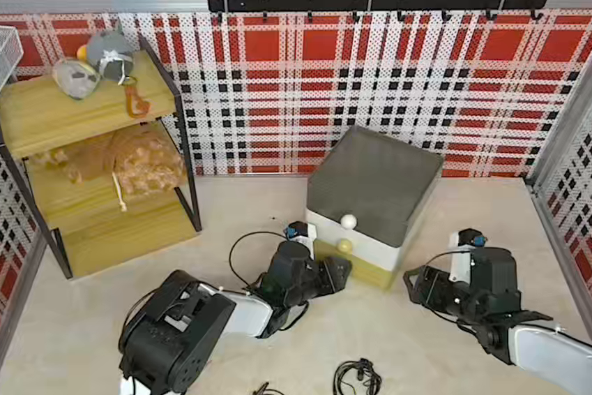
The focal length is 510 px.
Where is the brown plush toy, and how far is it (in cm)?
(142, 160), 89.9 cm
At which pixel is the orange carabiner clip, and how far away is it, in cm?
(143, 109), 87.0 cm
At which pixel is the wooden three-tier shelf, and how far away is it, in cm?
(103, 183), 96.8 cm
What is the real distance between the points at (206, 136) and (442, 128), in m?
0.554
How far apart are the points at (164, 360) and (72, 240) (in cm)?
63.8
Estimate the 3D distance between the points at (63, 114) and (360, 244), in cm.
56.9
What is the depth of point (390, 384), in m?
0.917
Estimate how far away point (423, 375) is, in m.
0.925
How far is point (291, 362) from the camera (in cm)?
93.3
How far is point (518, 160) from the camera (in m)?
1.237
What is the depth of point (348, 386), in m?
0.909
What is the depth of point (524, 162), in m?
1.245
